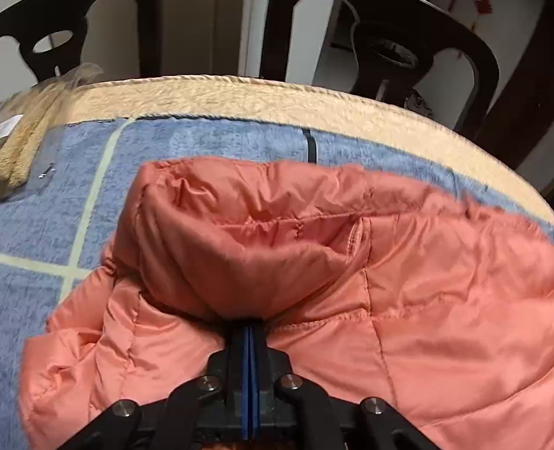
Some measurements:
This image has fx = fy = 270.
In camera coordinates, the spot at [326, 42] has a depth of 2362 mm.
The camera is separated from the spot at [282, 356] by 87 mm.
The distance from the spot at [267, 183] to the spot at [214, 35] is 702 mm.
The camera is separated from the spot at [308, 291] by 106 mm.
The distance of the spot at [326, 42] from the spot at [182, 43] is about 2423 mm.
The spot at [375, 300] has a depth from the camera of 120 mm.
